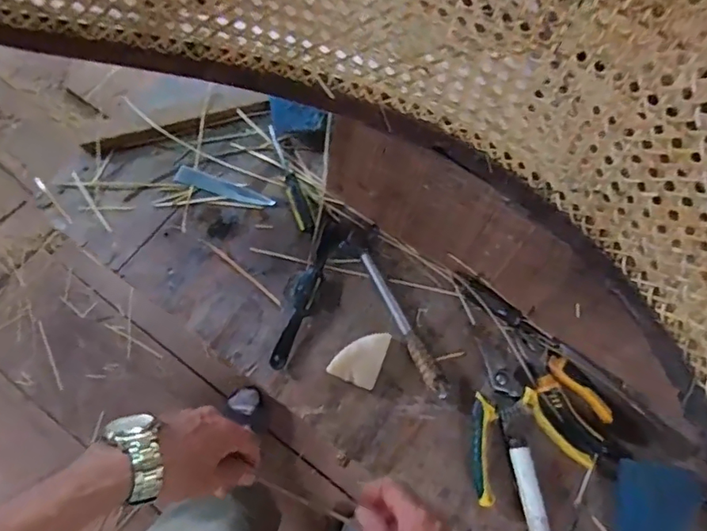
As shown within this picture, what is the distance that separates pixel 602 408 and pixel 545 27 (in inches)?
16.82

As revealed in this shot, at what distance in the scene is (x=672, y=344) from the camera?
1.412 ft

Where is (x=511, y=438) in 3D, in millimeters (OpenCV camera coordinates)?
(183, 200, 580)

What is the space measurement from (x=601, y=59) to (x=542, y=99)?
59 mm

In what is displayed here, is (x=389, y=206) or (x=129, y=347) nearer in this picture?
(x=389, y=206)

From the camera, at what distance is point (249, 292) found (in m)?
0.645

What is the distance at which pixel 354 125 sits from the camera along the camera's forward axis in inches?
22.26

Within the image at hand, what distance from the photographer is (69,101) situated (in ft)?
5.300

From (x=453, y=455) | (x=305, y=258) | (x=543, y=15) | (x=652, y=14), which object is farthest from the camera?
(x=305, y=258)

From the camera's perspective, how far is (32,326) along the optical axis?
1339 mm

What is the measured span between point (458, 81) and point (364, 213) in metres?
0.242

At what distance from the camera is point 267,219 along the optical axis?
0.679 meters

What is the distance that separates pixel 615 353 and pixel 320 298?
1.191 feet

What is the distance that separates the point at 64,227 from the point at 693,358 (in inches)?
28.36

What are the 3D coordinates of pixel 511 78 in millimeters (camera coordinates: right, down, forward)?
(138, -164, 440)

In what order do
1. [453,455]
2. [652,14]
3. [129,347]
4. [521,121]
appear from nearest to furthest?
[652,14], [521,121], [453,455], [129,347]

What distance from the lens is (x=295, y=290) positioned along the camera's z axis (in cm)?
63.4

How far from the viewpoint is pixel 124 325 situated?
1361 millimetres

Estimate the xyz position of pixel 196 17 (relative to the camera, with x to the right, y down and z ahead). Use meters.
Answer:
(-0.152, -0.240, 0.486)

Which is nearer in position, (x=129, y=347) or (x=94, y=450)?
(x=94, y=450)

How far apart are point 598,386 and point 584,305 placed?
11.8 cm

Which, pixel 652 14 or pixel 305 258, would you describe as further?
pixel 305 258

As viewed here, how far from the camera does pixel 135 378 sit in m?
1.299
